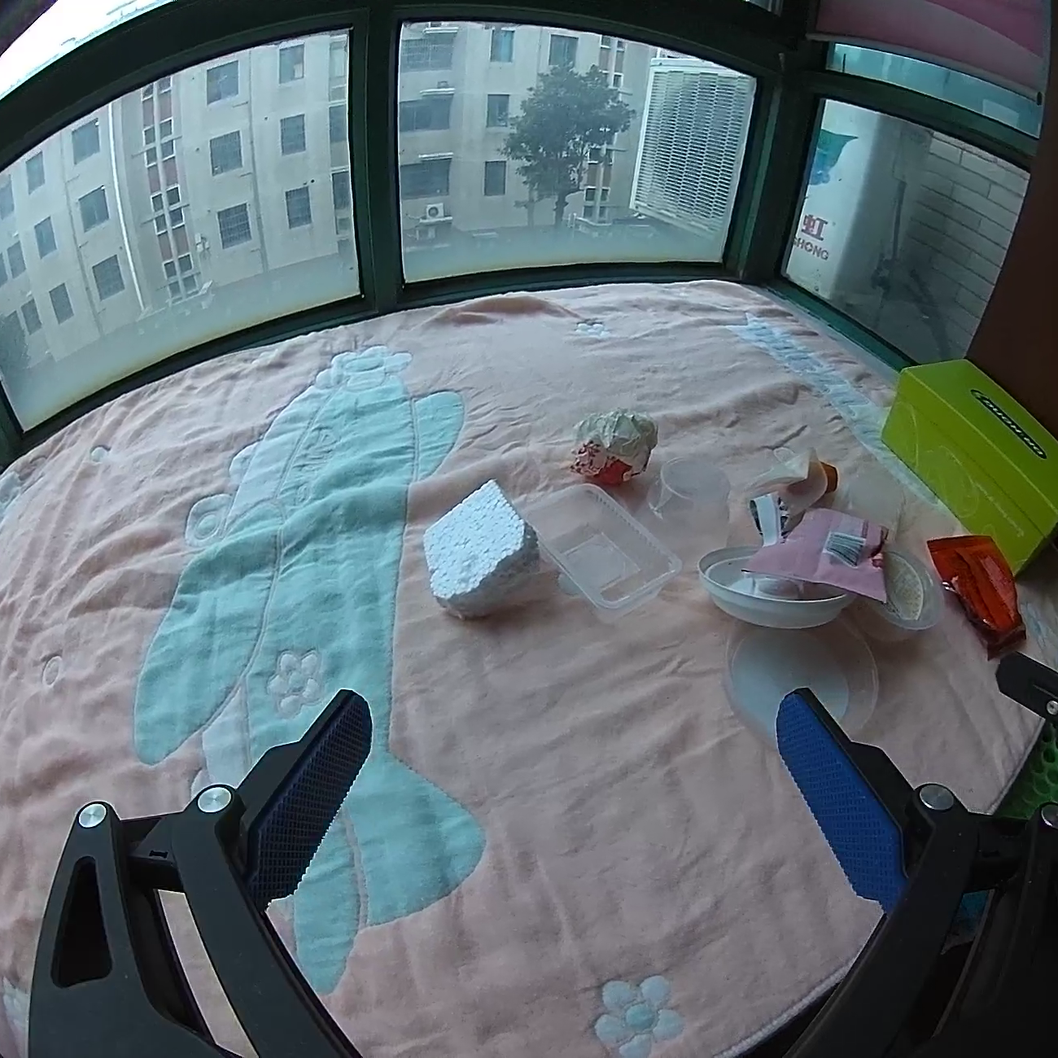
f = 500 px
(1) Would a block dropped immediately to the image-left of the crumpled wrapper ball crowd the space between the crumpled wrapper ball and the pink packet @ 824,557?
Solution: No
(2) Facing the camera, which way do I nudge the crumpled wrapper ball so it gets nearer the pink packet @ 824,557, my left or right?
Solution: Left
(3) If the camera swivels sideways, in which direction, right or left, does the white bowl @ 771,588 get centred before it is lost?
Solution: Right
